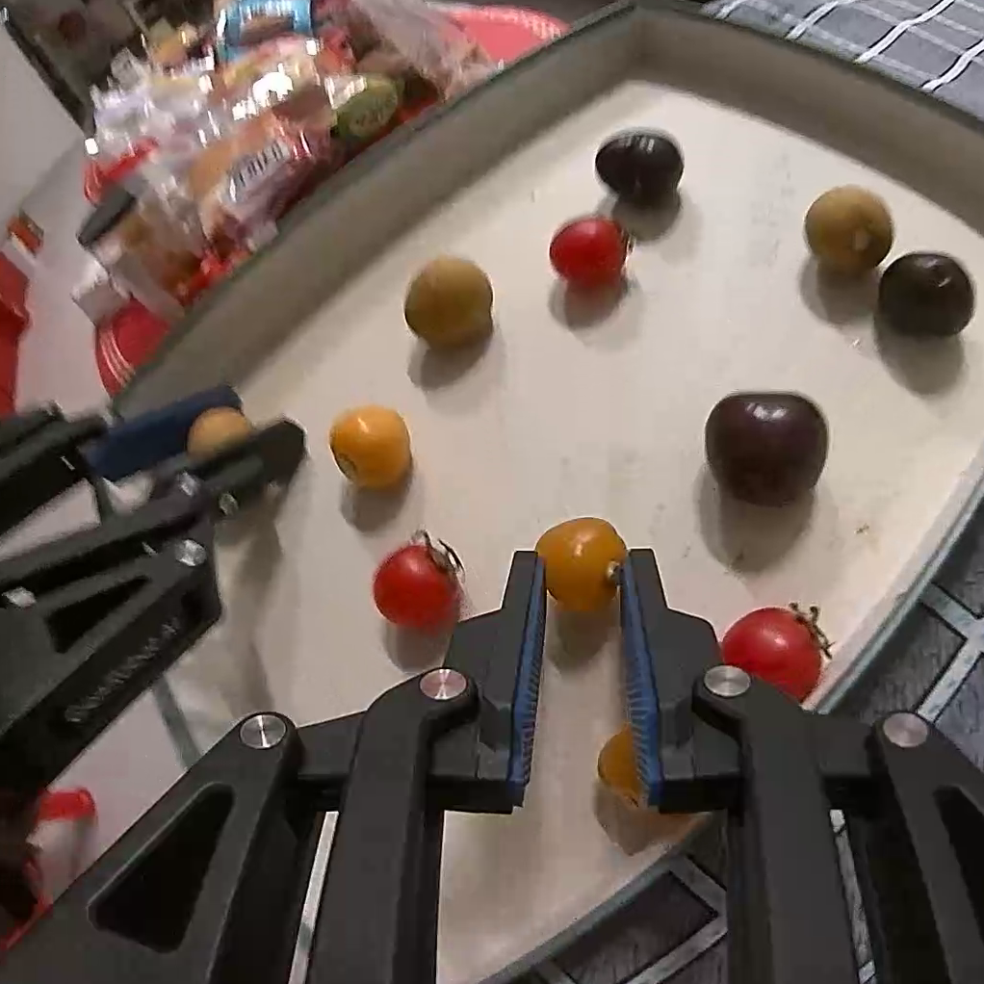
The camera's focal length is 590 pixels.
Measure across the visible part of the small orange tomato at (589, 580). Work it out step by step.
Physical size ≈ 2.3 cm
Endpoints: (573, 518), (600, 618)
Size in the image = √((600 − 573)² + (618 − 518)²) = 104 px
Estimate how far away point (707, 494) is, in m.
0.142
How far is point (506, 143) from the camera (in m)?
0.223
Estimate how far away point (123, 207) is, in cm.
41.0
